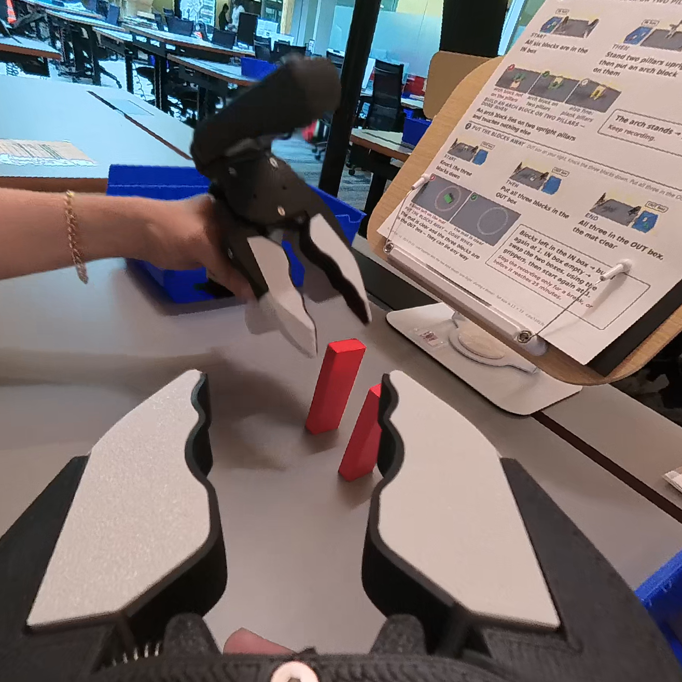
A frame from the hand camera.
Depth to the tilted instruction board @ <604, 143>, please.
approximately 42.5 cm

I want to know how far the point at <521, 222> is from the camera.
approximately 44.6 cm

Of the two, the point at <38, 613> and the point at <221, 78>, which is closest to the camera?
the point at <38, 613>

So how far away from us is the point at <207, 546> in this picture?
approximately 6.5 cm

